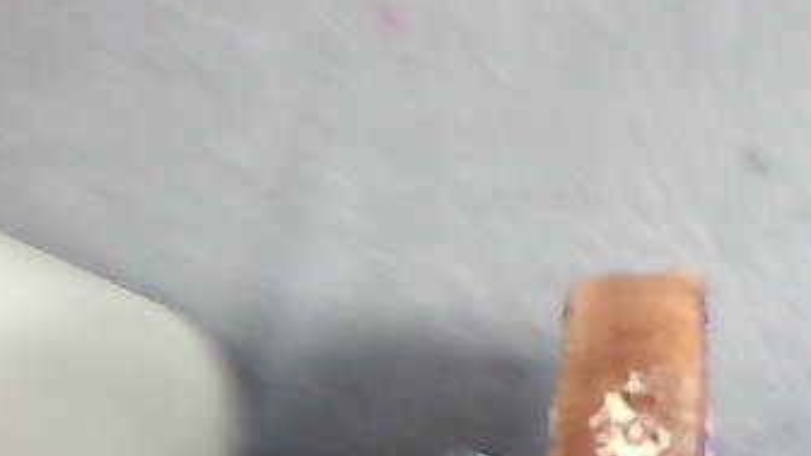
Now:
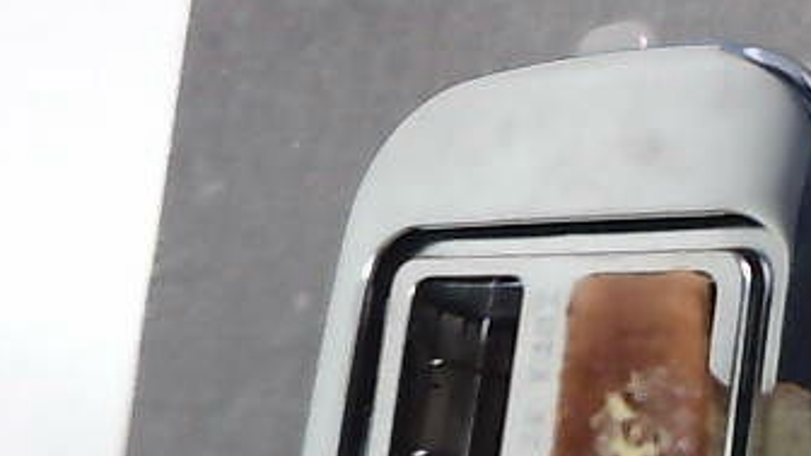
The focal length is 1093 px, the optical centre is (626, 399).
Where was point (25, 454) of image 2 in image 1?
out of view
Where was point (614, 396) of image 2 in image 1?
moved
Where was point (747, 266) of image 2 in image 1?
out of view
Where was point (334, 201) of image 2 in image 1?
out of view
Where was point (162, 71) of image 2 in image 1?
out of view
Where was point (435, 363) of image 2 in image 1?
out of view
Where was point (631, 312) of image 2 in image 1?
moved
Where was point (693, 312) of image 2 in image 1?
moved
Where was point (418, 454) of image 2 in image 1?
out of view
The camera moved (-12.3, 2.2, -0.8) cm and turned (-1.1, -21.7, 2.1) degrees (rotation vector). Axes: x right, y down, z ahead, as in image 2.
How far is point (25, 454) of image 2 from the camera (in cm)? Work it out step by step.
Match in image 1: out of view, so can't triangulate
Depth ≈ 58.8 cm
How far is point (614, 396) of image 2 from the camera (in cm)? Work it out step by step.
Match in image 1: it moved, so can't triangulate
Depth ≈ 11.8 cm
